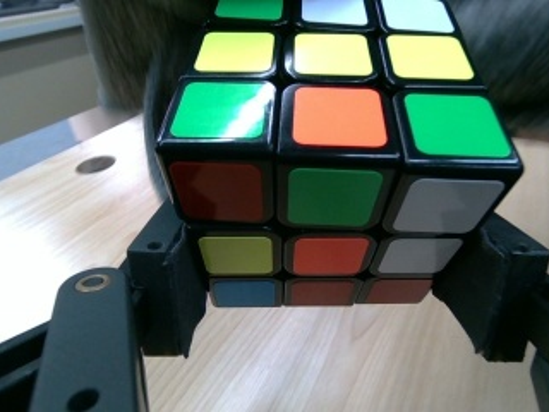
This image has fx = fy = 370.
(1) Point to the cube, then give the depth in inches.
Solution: (328, 146), 2 inches
